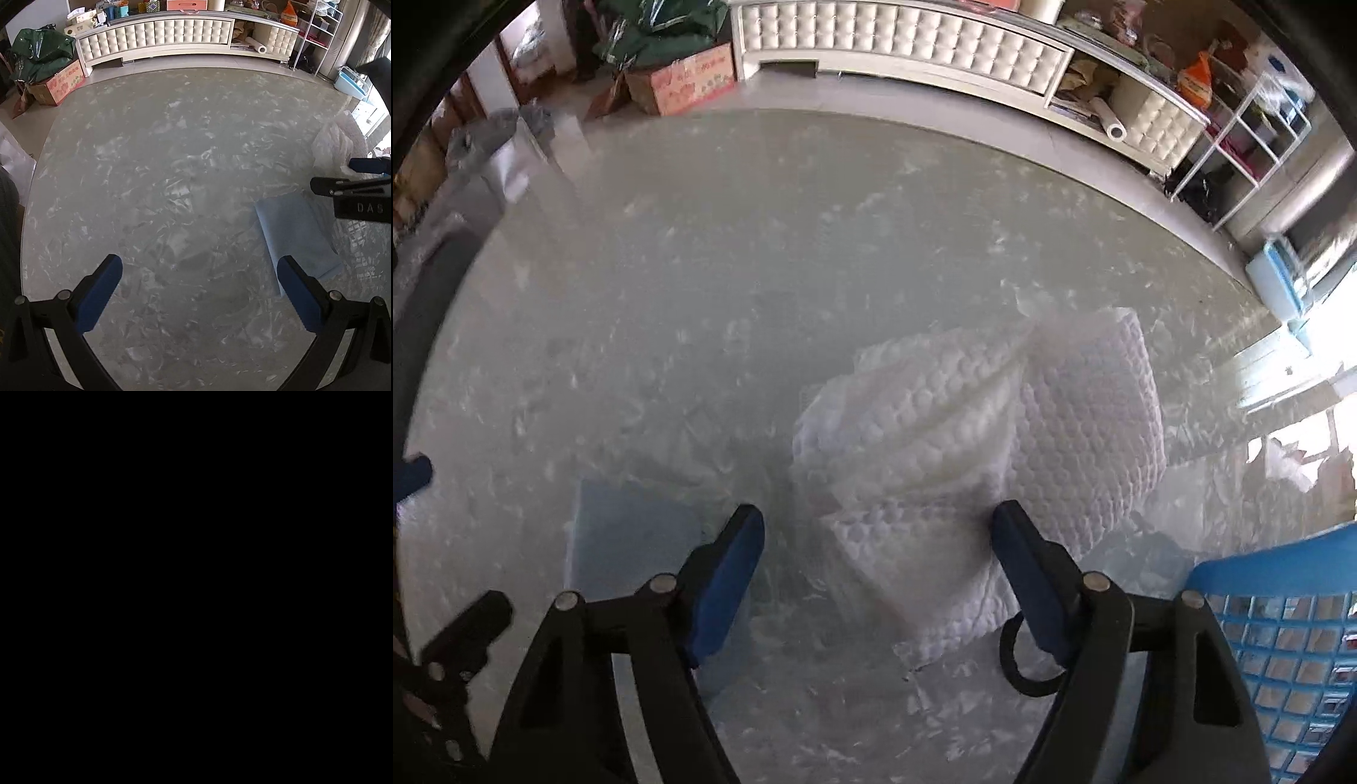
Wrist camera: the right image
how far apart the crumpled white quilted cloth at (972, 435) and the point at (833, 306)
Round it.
7 cm

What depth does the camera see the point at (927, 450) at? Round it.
10 cm

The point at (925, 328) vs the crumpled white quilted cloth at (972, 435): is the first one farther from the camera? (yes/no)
Yes

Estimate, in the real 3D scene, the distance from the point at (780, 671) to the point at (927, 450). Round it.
9 cm

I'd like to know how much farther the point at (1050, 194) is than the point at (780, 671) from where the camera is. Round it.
8 cm

